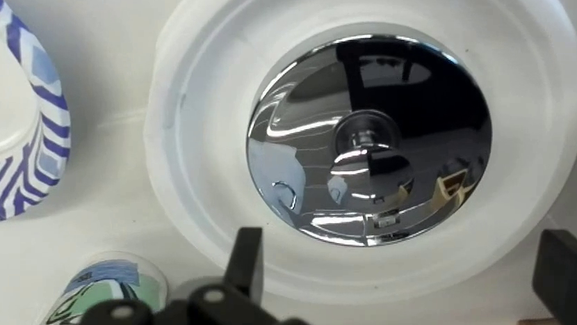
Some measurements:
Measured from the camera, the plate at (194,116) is 10.7in away.
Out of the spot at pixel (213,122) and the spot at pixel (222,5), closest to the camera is the spot at pixel (222,5).
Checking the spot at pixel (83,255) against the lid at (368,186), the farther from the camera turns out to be the spot at pixel (83,255).
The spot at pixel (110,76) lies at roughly 10.6in from the camera.
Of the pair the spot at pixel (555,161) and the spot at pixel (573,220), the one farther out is the spot at pixel (573,220).
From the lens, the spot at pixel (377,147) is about 10.7in away.
